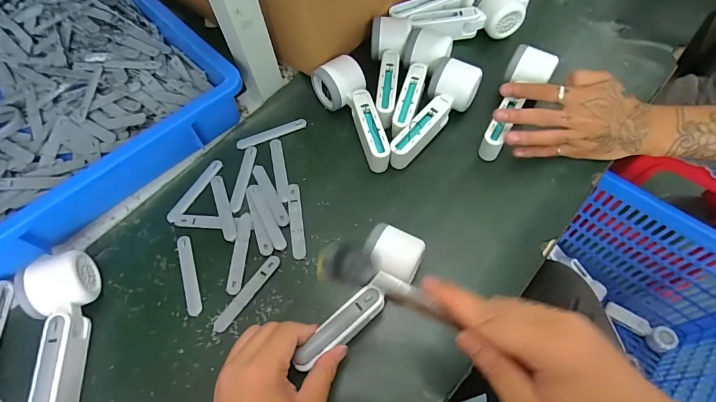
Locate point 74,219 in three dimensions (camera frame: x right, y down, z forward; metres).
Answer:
(-0.329, 0.022, 0.459)

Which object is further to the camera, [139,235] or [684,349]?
[684,349]

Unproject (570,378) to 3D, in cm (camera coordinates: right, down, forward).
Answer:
(12.5, 10.4, 23.3)

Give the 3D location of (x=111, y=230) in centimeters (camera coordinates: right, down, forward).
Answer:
(-29.7, 3.5, 47.5)

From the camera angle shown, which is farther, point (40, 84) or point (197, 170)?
point (40, 84)

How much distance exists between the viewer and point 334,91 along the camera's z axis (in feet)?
1.67

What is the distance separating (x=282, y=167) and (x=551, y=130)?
0.32 metres

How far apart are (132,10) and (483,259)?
2.010ft

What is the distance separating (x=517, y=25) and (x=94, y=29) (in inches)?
24.32

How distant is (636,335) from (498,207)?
881mm

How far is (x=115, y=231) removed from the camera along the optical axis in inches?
18.69

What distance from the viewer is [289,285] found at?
1.436 feet

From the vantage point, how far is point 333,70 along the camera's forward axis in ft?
1.66

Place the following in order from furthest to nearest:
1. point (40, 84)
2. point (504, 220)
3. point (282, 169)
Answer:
point (40, 84)
point (282, 169)
point (504, 220)

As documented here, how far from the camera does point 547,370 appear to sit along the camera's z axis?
239 mm

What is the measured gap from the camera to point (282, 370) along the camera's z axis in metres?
0.31

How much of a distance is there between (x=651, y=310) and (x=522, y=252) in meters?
0.88

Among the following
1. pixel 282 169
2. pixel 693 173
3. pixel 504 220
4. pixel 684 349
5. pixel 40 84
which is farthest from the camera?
pixel 684 349

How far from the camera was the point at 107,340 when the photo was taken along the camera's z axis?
1.389 feet

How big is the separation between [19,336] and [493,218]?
551mm

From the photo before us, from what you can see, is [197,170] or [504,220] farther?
[197,170]

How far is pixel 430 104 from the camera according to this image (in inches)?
19.22

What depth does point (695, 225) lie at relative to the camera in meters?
0.79
